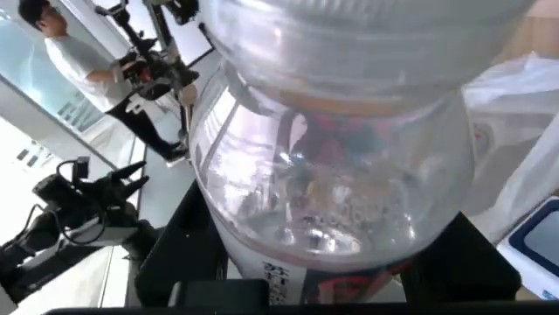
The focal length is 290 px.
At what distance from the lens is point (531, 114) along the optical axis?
408 mm

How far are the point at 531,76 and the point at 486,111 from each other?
0.228 feet

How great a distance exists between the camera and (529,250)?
13.69 inches

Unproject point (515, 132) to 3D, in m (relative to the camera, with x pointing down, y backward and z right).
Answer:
(-0.032, -0.418, 0.358)

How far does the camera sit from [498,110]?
1.424 feet

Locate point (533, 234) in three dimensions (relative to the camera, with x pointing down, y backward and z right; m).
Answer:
(0.104, -0.356, 0.329)

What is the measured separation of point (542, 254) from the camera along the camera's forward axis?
34.0cm

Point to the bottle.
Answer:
(350, 166)

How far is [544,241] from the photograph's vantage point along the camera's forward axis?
346 mm

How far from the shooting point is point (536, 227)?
35.9 cm

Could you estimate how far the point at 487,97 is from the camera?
1.460 ft

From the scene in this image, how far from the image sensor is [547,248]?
0.34 meters
